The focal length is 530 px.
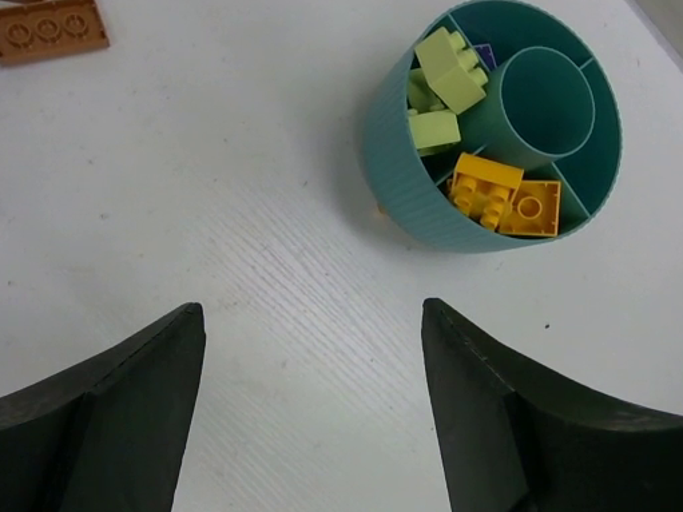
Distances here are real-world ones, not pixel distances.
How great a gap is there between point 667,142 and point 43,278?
1.670 ft

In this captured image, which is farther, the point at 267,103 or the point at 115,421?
the point at 267,103

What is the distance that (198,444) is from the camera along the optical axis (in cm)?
32.1

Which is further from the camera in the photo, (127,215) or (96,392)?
(127,215)

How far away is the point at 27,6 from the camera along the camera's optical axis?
0.305m

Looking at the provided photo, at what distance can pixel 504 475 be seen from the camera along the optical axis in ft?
0.261

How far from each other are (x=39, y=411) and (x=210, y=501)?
278mm

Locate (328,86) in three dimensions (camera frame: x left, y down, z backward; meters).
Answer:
(0.010, -0.121, -0.373)

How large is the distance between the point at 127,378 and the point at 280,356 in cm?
25.3

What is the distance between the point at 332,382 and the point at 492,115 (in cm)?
19.4

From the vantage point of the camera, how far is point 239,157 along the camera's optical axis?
13.70 inches

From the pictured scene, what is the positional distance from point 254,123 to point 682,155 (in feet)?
1.268

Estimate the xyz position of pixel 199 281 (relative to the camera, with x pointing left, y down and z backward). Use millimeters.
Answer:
(89, 16, -331)

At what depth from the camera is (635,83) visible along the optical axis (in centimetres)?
46.8

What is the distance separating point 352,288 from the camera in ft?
1.189

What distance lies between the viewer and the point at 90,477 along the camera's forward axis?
7.9 cm

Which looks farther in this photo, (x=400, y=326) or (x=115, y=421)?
(x=400, y=326)

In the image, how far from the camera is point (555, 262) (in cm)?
41.8

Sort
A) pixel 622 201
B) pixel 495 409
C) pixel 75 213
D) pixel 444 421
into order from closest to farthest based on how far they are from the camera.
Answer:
pixel 495 409
pixel 444 421
pixel 75 213
pixel 622 201

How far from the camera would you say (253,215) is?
1.136ft

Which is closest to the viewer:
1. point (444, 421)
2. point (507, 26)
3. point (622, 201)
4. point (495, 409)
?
point (495, 409)

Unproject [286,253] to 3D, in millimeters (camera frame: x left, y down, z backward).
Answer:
(36, -2, -351)

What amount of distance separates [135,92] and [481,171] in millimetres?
222
